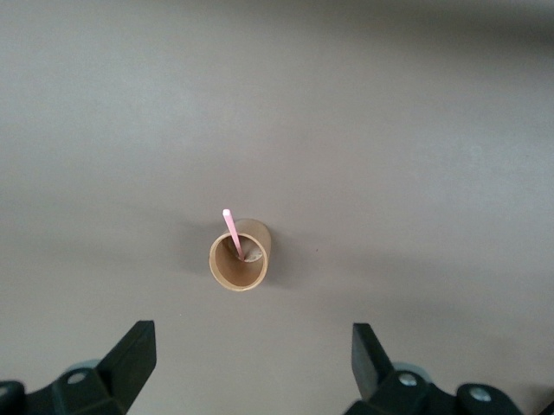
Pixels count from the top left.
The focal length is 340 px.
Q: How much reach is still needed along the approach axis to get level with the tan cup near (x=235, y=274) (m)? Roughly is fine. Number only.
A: 0.33
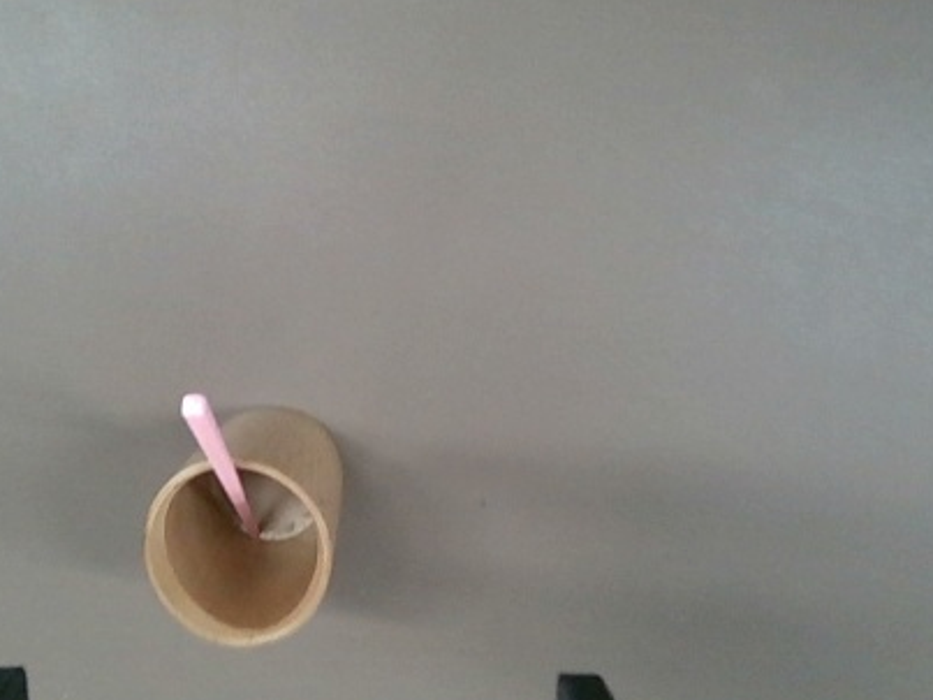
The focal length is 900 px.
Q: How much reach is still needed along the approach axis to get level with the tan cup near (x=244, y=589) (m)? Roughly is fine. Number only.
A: 0.25
